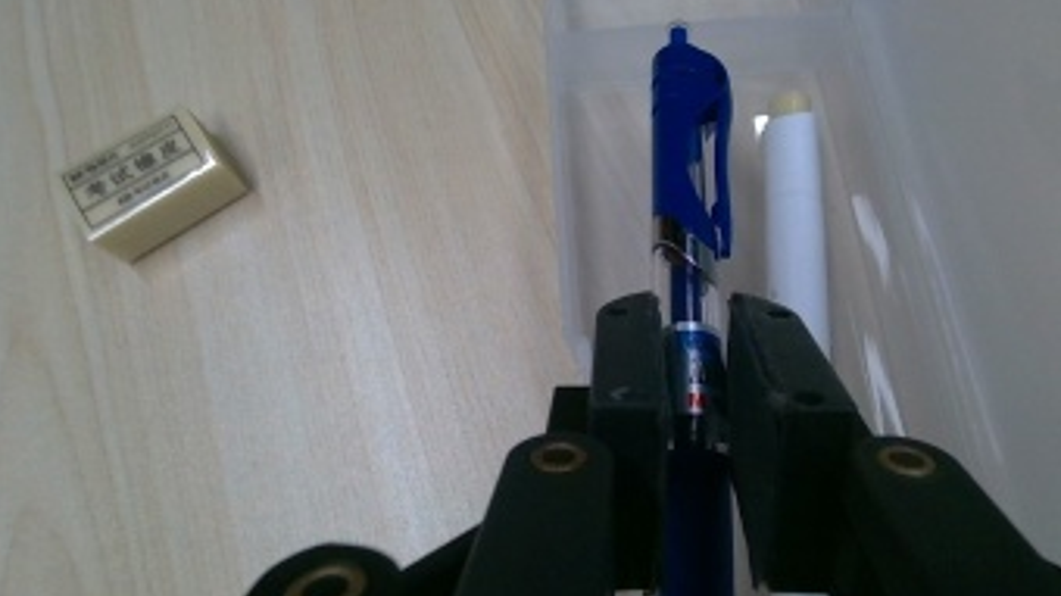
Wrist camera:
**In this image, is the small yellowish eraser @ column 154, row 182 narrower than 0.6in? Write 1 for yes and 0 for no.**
0

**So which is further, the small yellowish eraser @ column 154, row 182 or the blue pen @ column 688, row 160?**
small yellowish eraser

